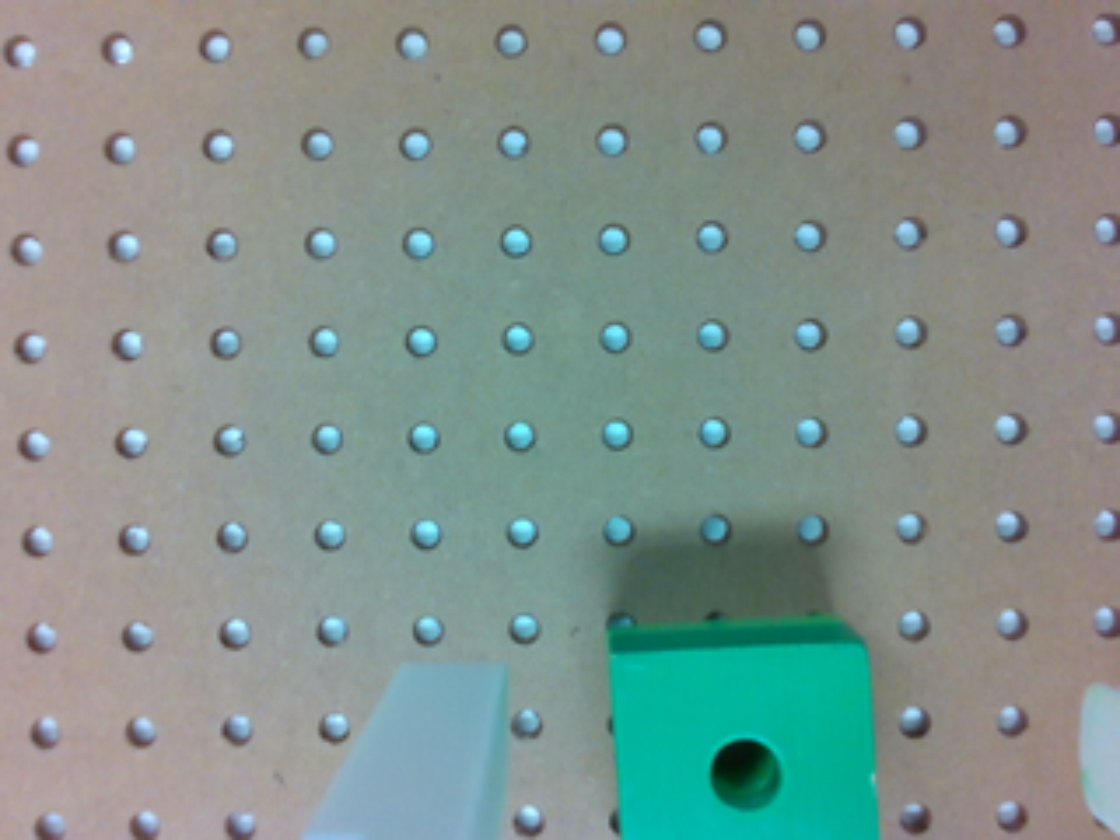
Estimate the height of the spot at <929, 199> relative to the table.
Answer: 0.0 inches
